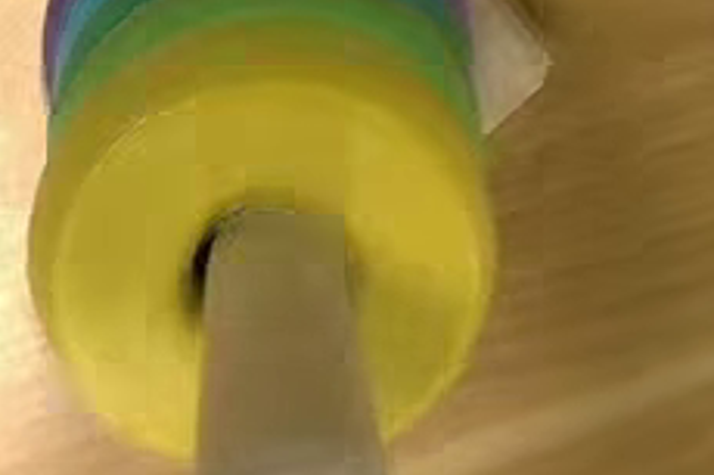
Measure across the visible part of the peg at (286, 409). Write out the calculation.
True size ≈ 1.2 cm
Edge pixels: (200, 409), (374, 409)
Size in the image = 374 - 200 = 174 px
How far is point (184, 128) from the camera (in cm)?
11.6
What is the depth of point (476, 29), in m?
0.247
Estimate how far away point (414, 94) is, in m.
0.125
